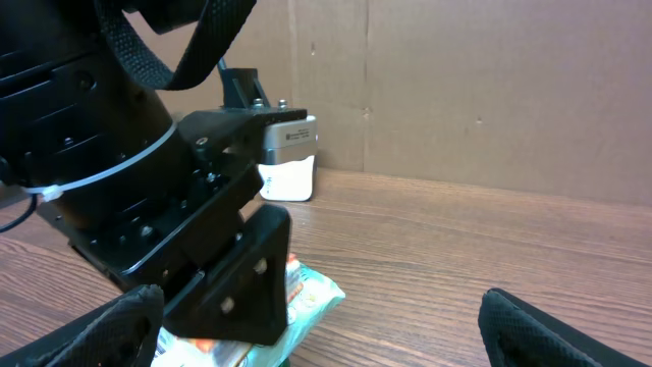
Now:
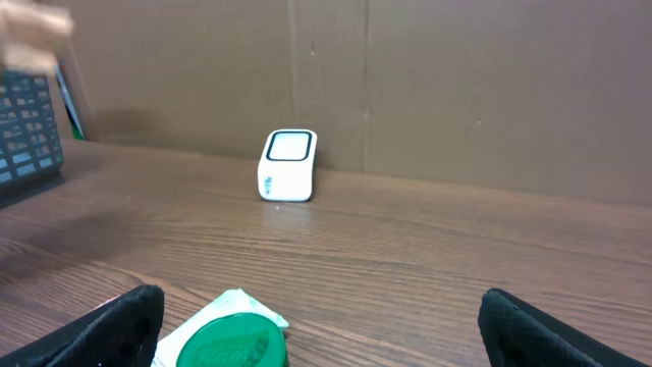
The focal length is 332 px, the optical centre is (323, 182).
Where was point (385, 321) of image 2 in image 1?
[386, 321]
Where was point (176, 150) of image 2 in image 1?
hidden
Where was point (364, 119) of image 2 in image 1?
[364, 119]
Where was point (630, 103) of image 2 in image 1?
[630, 103]
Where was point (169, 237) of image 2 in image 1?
hidden
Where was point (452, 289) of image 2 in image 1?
[453, 288]
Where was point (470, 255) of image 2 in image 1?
[470, 255]
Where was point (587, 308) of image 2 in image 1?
[587, 308]
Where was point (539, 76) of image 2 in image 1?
[539, 77]
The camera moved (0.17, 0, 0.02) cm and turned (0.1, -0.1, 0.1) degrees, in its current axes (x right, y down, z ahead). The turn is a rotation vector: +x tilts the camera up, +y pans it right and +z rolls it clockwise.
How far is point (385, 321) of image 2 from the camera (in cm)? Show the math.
Same point in image 1: (386, 321)
Lens distortion: small
With the camera's turn undone = (386, 321) rotated by (-0.1, 0.1, -0.1) degrees = (387, 322)
Shift in x = 387 − 385 = 2 px, too small to triangulate
Depth ≈ 32.1 cm
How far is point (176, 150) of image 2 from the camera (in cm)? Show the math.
Same point in image 1: hidden, so can't triangulate
Depth ≈ 82.7 cm
